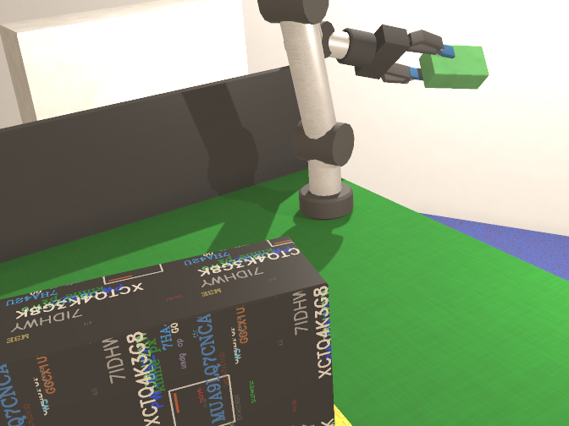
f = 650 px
Measured from the camera, pixel (23, 407) is 0.27 m away.
Weighing pixel (237, 405) against pixel (396, 76) for camera distance, the nearer is pixel (237, 405).
Measured in 3D, the distance from the block at (455, 68) to pixel (295, 171) is 0.40 m.
From the look of it, pixel (486, 90) is 2.73 m from the camera.
Pixel (23, 407) lies at a distance from pixel (439, 48) of about 1.13 m.
Relative to the camera, pixel (439, 48) sits at a depth of 1.25 m.
A straight line from pixel (163, 332) to pixel (486, 90) would be 2.67 m long.
The nearer to the camera, of pixel (163, 332) and pixel (295, 171), is pixel (163, 332).
